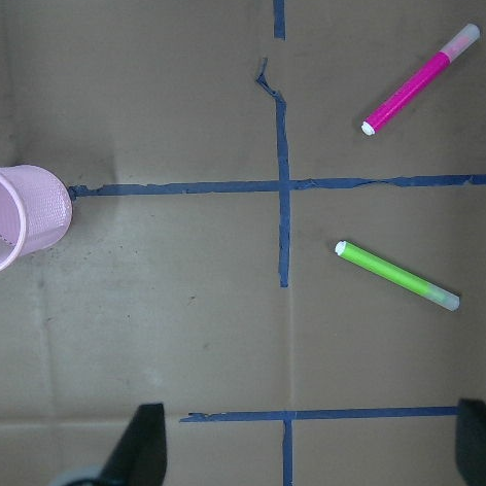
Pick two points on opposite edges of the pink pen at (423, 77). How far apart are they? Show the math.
Real span ≈ 13.6 cm
Edges: (364, 132), (477, 27)
Span in the image = sqrt((477 - 364)^2 + (132 - 27)^2) = 154 px
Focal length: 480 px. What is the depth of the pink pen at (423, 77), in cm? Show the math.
Distance = focal length * real span / span in the image = 480 * 13.6 / 154 = 42.4 cm
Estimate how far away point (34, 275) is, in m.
0.470
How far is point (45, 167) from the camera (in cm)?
45.4
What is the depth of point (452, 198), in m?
0.461
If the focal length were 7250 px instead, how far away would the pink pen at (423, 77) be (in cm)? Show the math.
Distance = focal length * real span / span in the image = 7250 * 13.6 / 154 = 640.3 cm
